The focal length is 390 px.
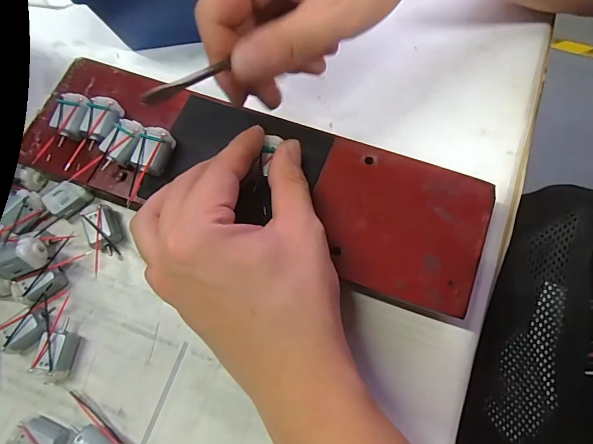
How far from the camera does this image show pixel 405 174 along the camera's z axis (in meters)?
0.23

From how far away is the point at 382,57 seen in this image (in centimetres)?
28.9

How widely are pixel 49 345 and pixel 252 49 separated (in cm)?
19.7

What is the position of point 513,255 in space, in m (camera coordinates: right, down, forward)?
(0.168, 0.026, 0.304)

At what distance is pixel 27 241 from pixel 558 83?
1.41m

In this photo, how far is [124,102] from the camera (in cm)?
26.2

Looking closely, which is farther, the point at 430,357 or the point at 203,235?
the point at 430,357

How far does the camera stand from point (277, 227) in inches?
7.27

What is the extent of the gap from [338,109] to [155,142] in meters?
0.13

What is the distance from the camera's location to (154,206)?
0.21m

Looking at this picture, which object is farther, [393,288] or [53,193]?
[53,193]

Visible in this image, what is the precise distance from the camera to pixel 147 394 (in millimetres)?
228

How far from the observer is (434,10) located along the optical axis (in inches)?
11.59

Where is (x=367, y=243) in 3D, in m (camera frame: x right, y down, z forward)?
(0.040, 0.013, 0.225)

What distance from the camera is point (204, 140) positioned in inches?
9.67

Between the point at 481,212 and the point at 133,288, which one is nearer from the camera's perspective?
the point at 481,212

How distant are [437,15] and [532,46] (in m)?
0.07

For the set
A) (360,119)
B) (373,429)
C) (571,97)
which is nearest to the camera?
(373,429)

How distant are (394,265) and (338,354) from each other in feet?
0.24

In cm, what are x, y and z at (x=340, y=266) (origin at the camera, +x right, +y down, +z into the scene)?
(2.5, 2.5, 22.0)

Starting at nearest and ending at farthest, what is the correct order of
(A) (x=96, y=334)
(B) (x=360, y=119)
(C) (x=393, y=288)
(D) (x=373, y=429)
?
(D) (x=373, y=429)
(C) (x=393, y=288)
(A) (x=96, y=334)
(B) (x=360, y=119)

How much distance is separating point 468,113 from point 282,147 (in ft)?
0.47

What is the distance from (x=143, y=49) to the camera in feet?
1.00
